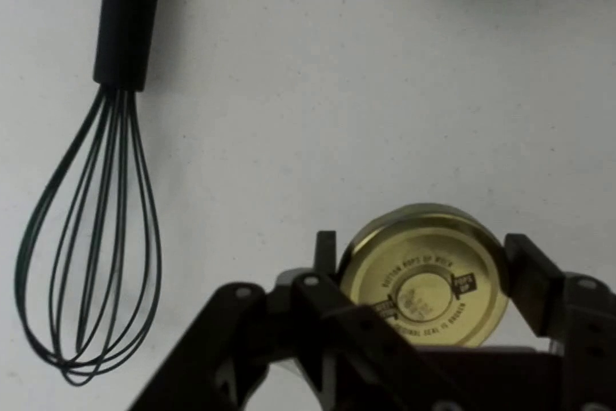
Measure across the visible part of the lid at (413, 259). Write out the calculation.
Physical size: about 6.5 cm
Edge pixels: (366, 226), (500, 321)
Size in the image = sqrt((500 - 366)^2 + (321 - 226)^2) = 164 px
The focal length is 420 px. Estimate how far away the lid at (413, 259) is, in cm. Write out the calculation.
Distance = focal length * physical size / size in the image = 420 * 6.5 / 164 = 16.6 cm
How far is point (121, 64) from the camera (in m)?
0.193
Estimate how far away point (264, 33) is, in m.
0.210
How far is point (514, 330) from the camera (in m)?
0.229
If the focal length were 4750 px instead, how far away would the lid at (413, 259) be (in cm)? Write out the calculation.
Distance = focal length * physical size / size in the image = 4750 * 6.5 / 164 = 188.3 cm
